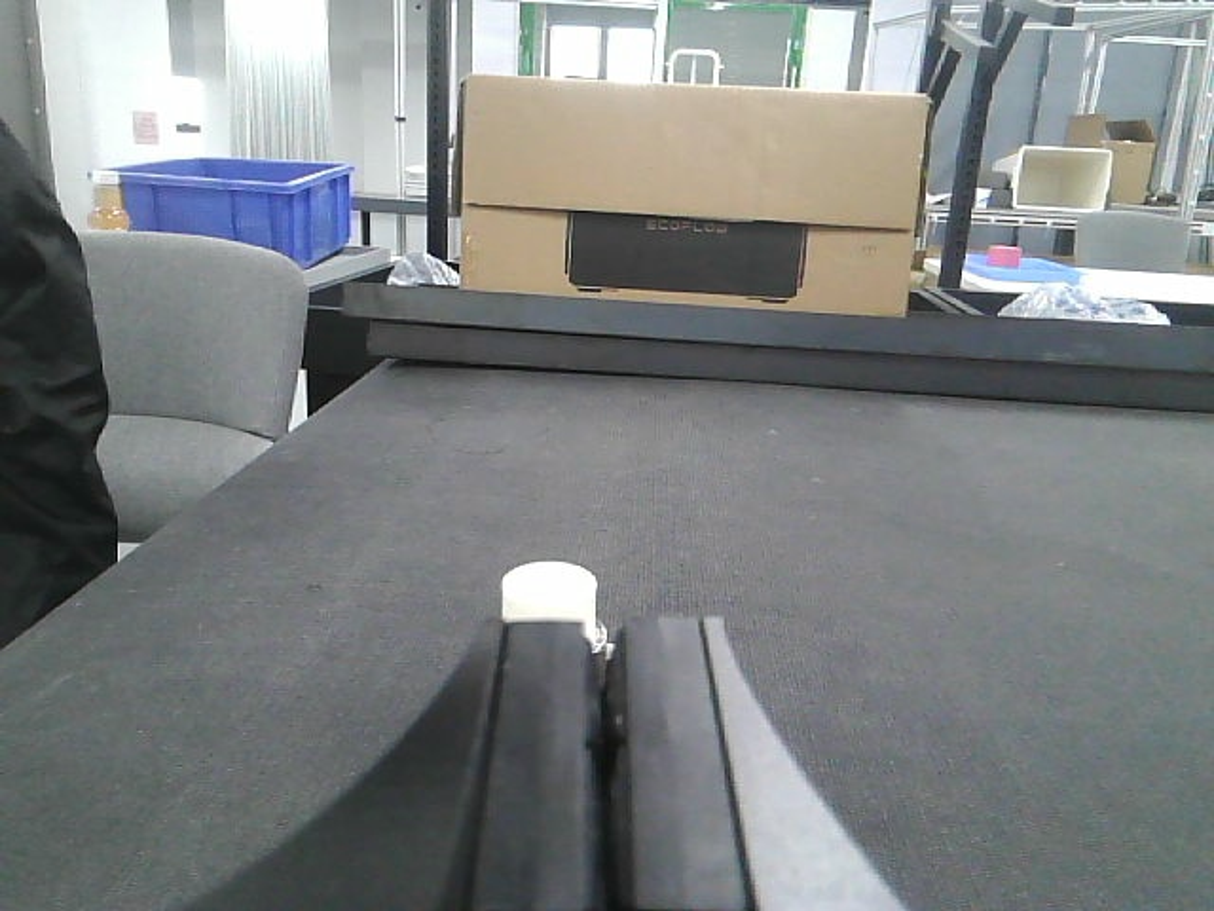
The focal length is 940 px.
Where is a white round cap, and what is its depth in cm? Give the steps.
Location: (552, 591)
Edges: (501, 582), (597, 610)
Apparent size = √((597 − 501)² + (610 − 582)²) = 100 px
True size ≈ 3.5 cm
Depth = focal length × true size / apparent size = 940 × 3.5 / 100 = 32.9 cm
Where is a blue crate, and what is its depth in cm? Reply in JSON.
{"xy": [238, 200], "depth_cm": 140.4}
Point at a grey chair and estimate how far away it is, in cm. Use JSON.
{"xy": [192, 371], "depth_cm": 114.4}
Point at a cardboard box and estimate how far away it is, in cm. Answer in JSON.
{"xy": [693, 190], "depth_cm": 90.5}
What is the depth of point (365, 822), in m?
0.07
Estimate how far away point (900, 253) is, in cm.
92.8
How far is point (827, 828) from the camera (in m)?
0.08
